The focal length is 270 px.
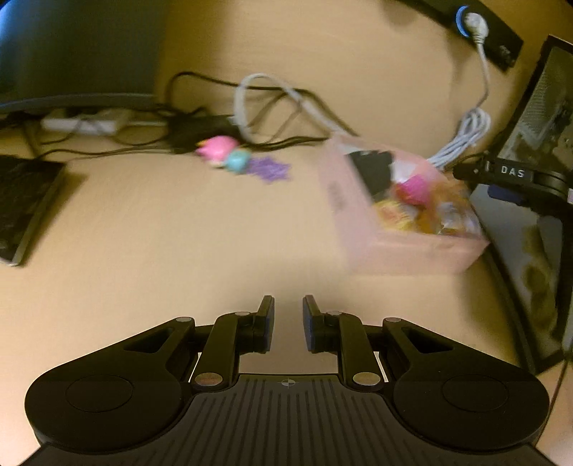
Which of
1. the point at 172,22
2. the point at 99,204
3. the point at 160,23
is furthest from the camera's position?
the point at 172,22

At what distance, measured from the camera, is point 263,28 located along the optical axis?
295 millimetres

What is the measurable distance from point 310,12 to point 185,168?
283 mm

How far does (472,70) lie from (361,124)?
242 mm

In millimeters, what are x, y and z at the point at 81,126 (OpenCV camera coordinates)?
(-327, -175, 305)

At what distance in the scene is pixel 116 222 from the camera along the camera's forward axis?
0.238 meters

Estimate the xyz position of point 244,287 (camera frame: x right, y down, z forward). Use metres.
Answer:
(-0.039, 0.044, 0.233)

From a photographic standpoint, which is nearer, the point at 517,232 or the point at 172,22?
the point at 172,22

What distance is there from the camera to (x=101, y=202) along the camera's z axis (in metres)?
0.248

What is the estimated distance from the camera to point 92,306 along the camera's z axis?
0.176 m

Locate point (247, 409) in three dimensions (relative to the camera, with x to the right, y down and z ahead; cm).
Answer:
(-0.9, 3.8, 5.0)

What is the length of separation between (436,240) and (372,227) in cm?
7.8

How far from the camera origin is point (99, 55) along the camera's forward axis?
0.186m

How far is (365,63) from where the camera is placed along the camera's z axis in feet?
1.102

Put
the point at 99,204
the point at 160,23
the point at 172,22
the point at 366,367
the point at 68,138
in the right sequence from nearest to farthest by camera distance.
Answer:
the point at 366,367 → the point at 160,23 → the point at 99,204 → the point at 172,22 → the point at 68,138

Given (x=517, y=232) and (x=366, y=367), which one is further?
(x=517, y=232)

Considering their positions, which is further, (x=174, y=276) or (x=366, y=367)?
(x=174, y=276)

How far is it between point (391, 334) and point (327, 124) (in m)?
0.380

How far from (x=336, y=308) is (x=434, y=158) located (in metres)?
0.364

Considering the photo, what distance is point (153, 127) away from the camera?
0.369 m

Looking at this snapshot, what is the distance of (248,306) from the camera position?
0.725 ft

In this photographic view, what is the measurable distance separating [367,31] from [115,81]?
13.50 inches

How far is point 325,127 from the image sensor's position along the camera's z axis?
423 millimetres
